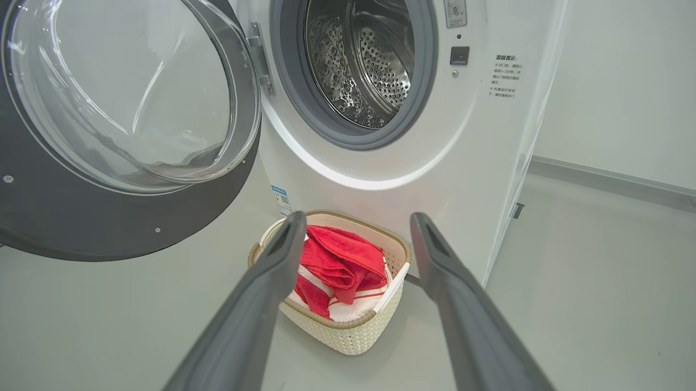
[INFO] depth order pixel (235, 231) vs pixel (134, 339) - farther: pixel (235, 231)
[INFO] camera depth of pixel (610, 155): 73.7 centimeters
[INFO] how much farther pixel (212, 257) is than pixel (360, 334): 35.0 centimeters
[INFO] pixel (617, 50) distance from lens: 61.9 centimeters
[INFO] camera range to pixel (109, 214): 35.3 centimeters
